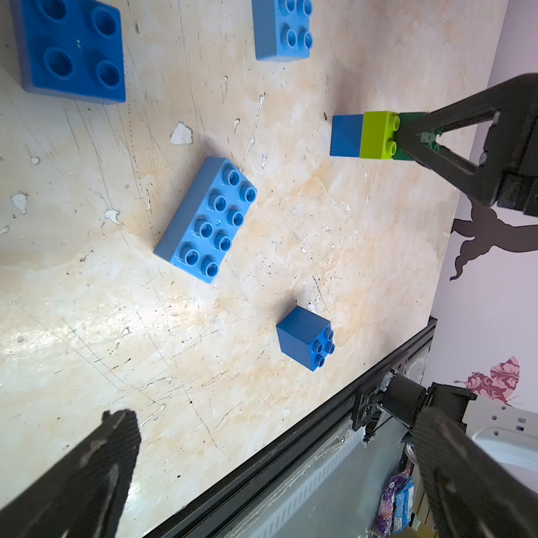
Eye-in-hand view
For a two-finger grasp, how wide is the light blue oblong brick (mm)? Just about 36mm.
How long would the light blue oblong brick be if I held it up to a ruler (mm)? Looks like 62mm.
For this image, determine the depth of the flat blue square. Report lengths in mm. Looks like 108mm.
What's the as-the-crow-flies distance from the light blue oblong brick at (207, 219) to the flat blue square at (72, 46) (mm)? It comes to 86mm.
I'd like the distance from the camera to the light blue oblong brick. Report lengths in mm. 168mm or so.
